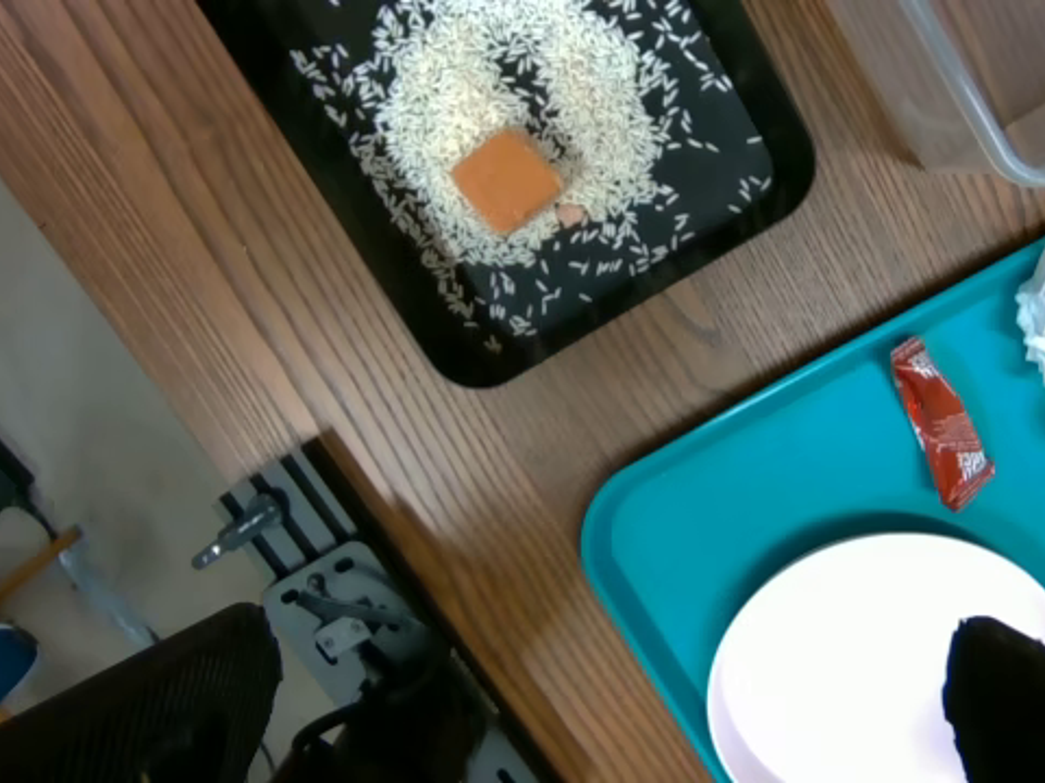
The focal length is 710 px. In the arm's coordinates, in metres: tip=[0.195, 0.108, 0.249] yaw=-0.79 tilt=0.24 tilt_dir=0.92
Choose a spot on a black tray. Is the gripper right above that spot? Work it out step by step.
Black tray: pixel (477, 351)
Where the gripper would land: (630, 349)
Gap right in the image ≈ -0.076 m
Gap up in the image ≈ -0.001 m
Image right, in the arm's axes = (cos(yaw), sin(yaw)) = (cos(-0.79), sin(-0.79)) = (0.704, -0.710)
Image up, in the arm's axes = (-sin(yaw), cos(yaw)) = (0.710, 0.704)
Move = gap right × image right + gap up × image up = -0.076 × (0.704, -0.710) + (-0.001) × (0.710, 0.704) = (-0.054, 0.053) m
Goal = tip + move = (0.195, 0.108) + (-0.054, 0.053) = (0.141, 0.161) m
Length of the move = √((-0.054)² + 0.053²) = 0.076 m
Lined up (within 0.02 m)? 0.076 ≥ 0.02, so no
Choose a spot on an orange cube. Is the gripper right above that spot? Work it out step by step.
Orange cube: pixel (508, 177)
Where the gripper would land: (630, 349)
Gap right in the image ≈ -0.053 m
Gap up in the image ≈ 0.080 m
Image right, in the arm's axes = (cos(yaw), sin(yaw)) = (cos(-0.79), sin(-0.79)) = (0.704, -0.710)
Image up, in the arm's axes = (-sin(yaw), cos(yaw)) = (0.710, 0.704)
Move = gap right × image right + gap up × image up = -0.053 × (0.704, -0.710) + 0.080 × (0.710, 0.704) = (0.019, 0.094) m
Goal = tip + move = (0.195, 0.108) + (0.019, 0.094) = (0.214, 0.202) m
Length of the move = √(0.019² + 0.094²) = 0.096 m
Lined up (within 0.02 m)? 0.096 ≥ 0.02, so no
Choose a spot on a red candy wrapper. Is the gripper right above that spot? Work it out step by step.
Red candy wrapper: pixel (963, 468)
Where the gripper would land: (630, 349)
Gap right in the image ≈ 0.157 m
Gap up in the image ≈ -0.050 m
Image right, in the arm's axes = (cos(yaw), sin(yaw)) = (cos(-0.79), sin(-0.79)) = (0.704, -0.710)
Image up, in the arm's axes = (-sin(yaw), cos(yaw)) = (0.710, 0.704)
Move = gap right × image right + gap up × image up = 0.157 × (0.704, -0.710) + (-0.050) × (0.710, 0.704) = (0.075, -0.147) m
Goal = tip + move = (0.195, 0.108) + (0.075, -0.147) = (0.270, -0.039) m
Length of the move = √(0.075² + (-0.147)²) = 0.165 m
Lined up (within 0.02 m)? 0.165 ≥ 0.02, so no
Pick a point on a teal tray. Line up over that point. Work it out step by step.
Teal tray: pixel (793, 477)
Where the gripper would land: (630, 349)
Gap right in the image ≈ 0.083 m
Gap up in the image ≈ -0.063 m
Image right, in the arm's axes = (cos(yaw), sin(yaw)) = (cos(-0.79), sin(-0.79)) = (0.704, -0.710)
Image up, in the arm's axes = (-sin(yaw), cos(yaw)) = (0.710, 0.704)
Move = gap right × image right + gap up × image up = 0.083 × (0.704, -0.710) + (-0.063) × (0.710, 0.704) = (0.014, -0.103) m
Goal = tip + move = (0.195, 0.108) + (0.014, -0.103) = (0.209, 0.005) m
Length of the move = √(0.014² + (-0.103)²) = 0.104 m
Lined up already (within 0.02 m)? 0.104 ≥ 0.02, so no
